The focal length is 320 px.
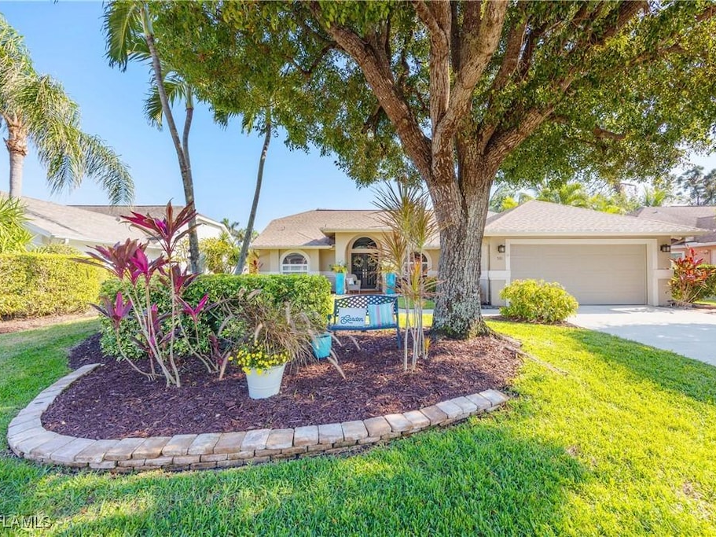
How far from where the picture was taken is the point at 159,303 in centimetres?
448

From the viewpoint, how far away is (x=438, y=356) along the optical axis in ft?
15.1

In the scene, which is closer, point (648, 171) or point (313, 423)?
point (313, 423)

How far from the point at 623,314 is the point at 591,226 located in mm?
3387

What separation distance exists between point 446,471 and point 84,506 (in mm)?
2484

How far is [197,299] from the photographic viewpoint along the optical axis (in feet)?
15.2

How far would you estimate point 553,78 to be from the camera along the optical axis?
16.3ft

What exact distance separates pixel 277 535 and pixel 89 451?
72.8 inches

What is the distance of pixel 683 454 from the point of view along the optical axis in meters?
2.54

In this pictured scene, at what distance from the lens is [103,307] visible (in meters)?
3.94

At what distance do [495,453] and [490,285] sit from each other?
9502 millimetres

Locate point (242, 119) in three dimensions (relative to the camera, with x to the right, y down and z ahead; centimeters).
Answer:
(-332, -432, 924)

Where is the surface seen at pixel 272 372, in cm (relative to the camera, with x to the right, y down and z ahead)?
(-91, 112, 342)

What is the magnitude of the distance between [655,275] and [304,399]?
13481mm

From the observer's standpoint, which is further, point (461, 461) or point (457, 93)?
point (457, 93)

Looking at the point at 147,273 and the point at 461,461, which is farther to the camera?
the point at 147,273

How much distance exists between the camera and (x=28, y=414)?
3.23m

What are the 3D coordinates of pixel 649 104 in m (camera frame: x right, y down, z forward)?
(5.87, -3.28, 6.17)

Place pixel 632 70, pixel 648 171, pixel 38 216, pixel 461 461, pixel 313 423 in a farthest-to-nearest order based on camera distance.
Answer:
pixel 38 216
pixel 648 171
pixel 632 70
pixel 313 423
pixel 461 461

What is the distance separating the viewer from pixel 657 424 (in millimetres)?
2976

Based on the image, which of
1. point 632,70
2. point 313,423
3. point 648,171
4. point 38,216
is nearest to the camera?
point 313,423

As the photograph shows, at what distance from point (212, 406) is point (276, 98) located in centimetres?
602

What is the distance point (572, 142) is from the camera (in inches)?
274
